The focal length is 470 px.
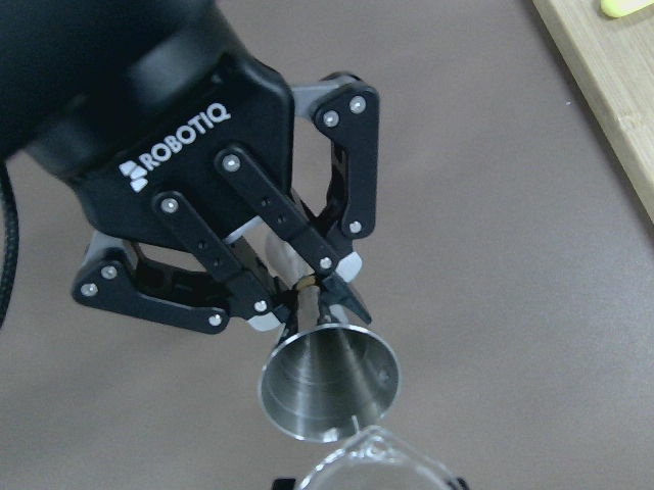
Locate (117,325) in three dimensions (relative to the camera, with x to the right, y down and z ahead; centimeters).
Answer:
(-14.5, 5.6, 32.4)

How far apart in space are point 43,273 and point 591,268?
38.1cm

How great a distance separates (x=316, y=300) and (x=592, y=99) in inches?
11.43

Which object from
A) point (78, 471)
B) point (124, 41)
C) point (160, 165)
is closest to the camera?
point (124, 41)

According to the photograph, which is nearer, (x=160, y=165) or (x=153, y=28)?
(x=153, y=28)

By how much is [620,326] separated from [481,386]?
105 mm

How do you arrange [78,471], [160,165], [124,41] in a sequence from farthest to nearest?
[78,471] > [160,165] > [124,41]

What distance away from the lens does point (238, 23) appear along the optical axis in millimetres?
355

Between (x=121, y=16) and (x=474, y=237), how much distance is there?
0.912 feet

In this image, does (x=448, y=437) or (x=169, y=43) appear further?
(x=448, y=437)

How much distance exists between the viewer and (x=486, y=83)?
0.347 m

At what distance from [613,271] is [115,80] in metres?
0.334

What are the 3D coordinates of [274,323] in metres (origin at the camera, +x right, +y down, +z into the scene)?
(-0.020, 0.029, 0.174)

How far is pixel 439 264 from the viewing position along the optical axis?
12.92 inches

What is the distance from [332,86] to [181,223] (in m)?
0.062

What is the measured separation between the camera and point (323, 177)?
33.8cm

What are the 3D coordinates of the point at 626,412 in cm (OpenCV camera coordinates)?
(19.9, 11.3, 31.4)

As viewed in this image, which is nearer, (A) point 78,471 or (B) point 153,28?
(B) point 153,28

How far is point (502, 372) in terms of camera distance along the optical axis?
31.8 centimetres

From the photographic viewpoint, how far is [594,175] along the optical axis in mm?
336

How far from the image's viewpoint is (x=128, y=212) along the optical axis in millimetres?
142

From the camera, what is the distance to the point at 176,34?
0.365ft

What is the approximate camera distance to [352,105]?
14.1 centimetres
